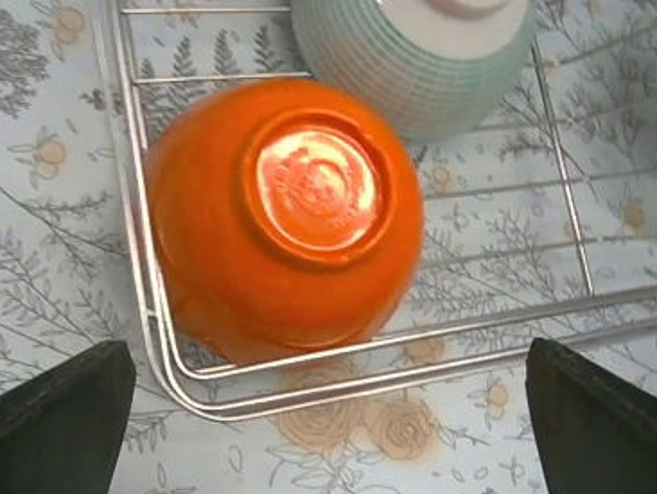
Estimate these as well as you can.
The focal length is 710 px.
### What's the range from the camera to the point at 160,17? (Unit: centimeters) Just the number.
31.6

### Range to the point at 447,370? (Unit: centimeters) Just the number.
32.6

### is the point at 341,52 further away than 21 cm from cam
Yes

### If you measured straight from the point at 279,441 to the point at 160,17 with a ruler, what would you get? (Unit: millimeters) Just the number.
193

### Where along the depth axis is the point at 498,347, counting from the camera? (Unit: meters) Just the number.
0.338

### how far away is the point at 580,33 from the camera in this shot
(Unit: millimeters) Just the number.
392

